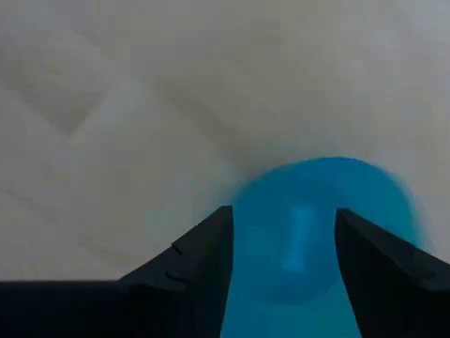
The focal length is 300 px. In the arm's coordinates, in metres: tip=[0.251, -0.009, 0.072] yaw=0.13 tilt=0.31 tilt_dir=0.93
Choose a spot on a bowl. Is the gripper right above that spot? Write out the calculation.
Bowl: at (320, 225)
Going straight down, the gripper lands at: (242, 183)
Error right in the picture ≈ 0.052 m
Error up in the picture ≈ -0.029 m
Picture right, in the arm's axes = (cos(yaw), sin(yaw)) = (cos(0.13), sin(0.13)) = (0.992, 0.130)
Picture up, in the arm's axes = (-sin(yaw), cos(yaw)) = (-0.130, 0.992)
Move = error right · picture right + error up · picture up = 0.052 · (0.992, 0.130) + (-0.029) · (-0.130, 0.992) = (0.055, -0.022) m
New position = tip + move = (0.251, -0.009) + (0.055, -0.022) = (0.306, -0.031) m
Distance to move = √(0.055² + (-0.022)²) = 0.059 m
Lined up (within 0.02 m)? 0.059 ≥ 0.02, so no
